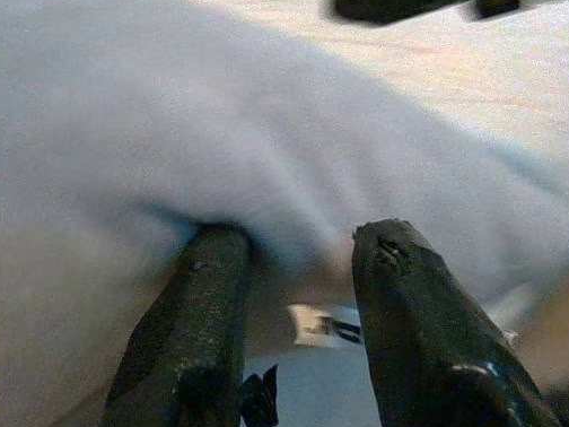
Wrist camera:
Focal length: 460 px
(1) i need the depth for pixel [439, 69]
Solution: approx. 0.408 m
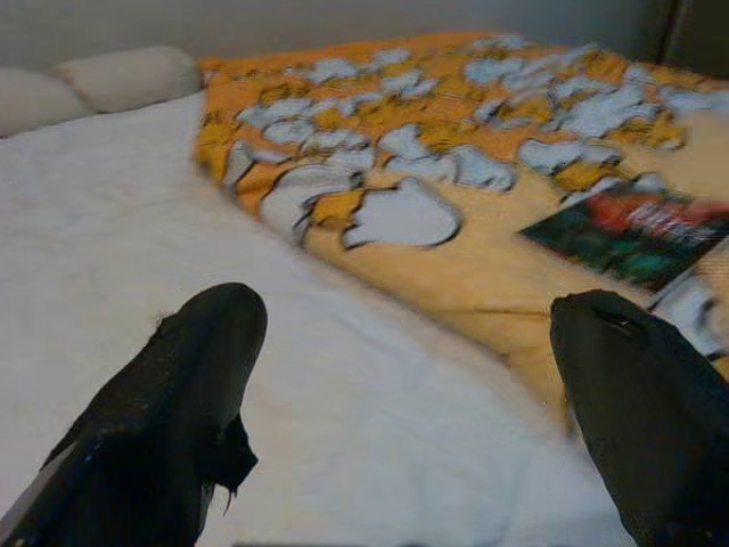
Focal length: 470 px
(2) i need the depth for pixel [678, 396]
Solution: approx. 0.063 m
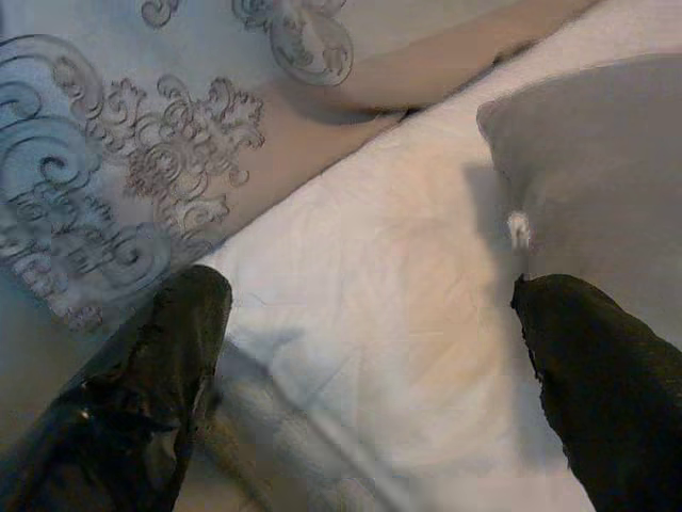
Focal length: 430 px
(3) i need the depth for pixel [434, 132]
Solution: approx. 0.514 m
